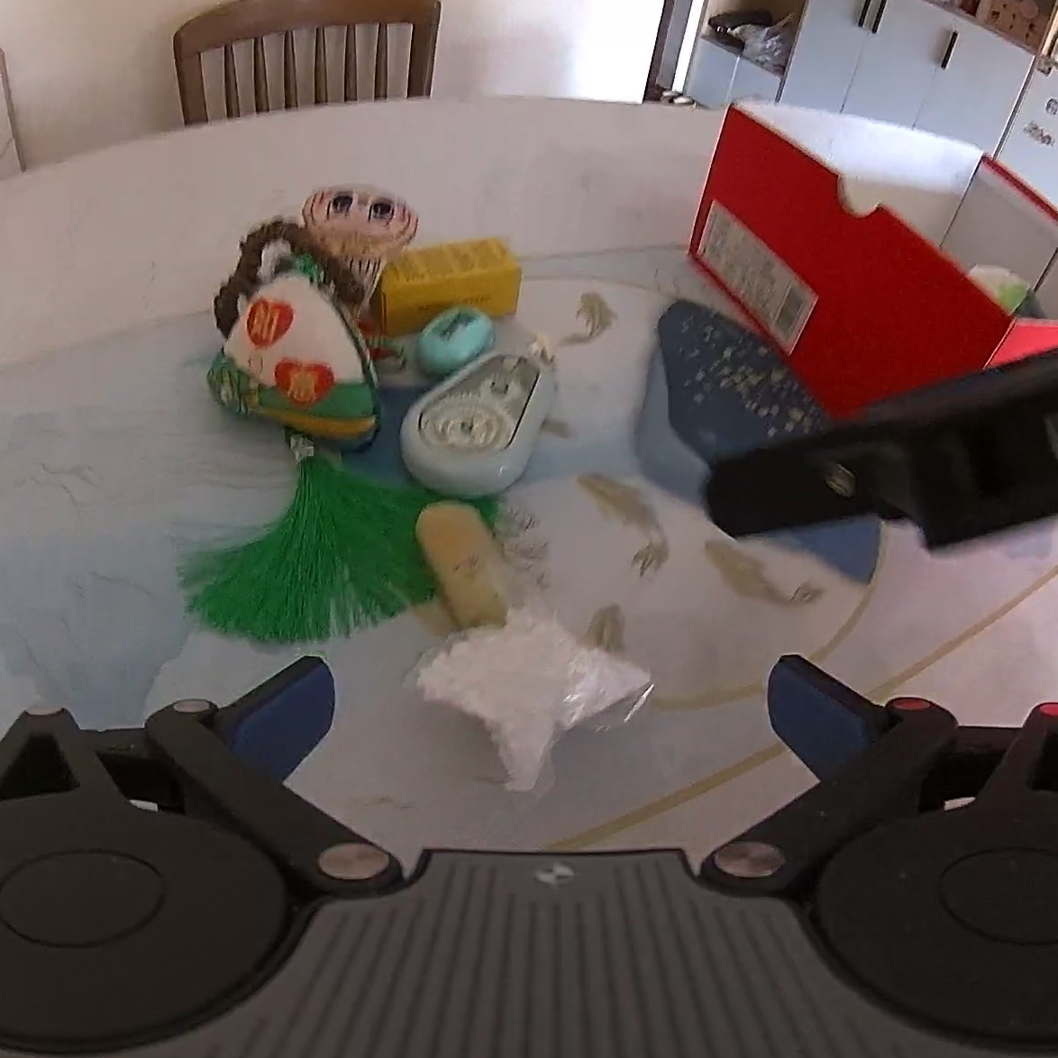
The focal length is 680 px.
Because of the green tassel at [293, 361], which side of the frame is the risky lane, right or left? -> left
Would a gripper starting at the left edge of the image have less or more risk of hitting the green tassel at [293, 361] than one at the right edge? -> more
Which way should I slide the crop box to centre the red open box at [820, 280], right or left? -> right
Scanning this photo from bottom to top, which of the green tassel at [293, 361] or the beige tube at [461, 562] do you reach last? -> the green tassel
